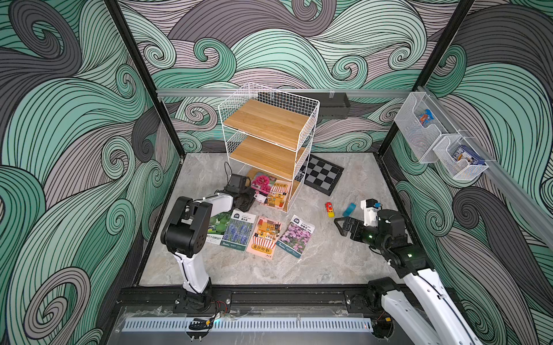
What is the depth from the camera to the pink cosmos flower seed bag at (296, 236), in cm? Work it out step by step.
Opposite edges: (284, 229), (309, 242)
True size ~ 11.8 cm
Size in pixels = sqrt((309 - 284)**2 + (242 - 229)**2) = 28 px
Focal length ~ 210 px
Depth = focal length * true size / size in pixels = 210 * 11.8 / 28 = 88.5 cm
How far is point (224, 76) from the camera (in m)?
0.94
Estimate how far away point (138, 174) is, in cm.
87.8
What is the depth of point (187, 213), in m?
0.56
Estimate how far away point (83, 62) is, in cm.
62.8
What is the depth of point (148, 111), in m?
0.96
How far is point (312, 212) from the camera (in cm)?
99.3
